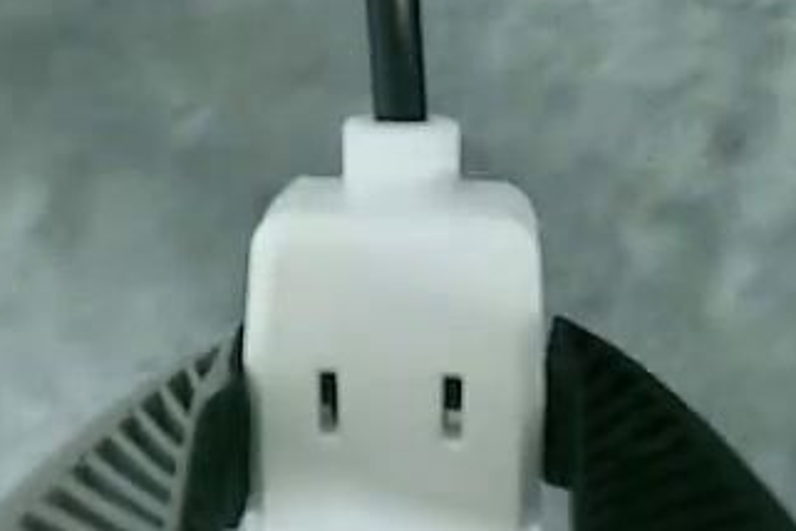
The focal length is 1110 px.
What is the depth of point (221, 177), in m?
0.149
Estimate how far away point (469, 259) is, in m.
0.111
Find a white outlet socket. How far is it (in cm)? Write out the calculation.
Position in the image: (390, 326)
Endpoints: (251, 398), (544, 398)
Size in the image = 544 - 251 = 293 px
Physical size ≈ 3.0 cm
Depth = focal length × physical size / size in the image = 1110 × 3.0 / 293 = 11.4 cm
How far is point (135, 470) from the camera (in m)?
0.101
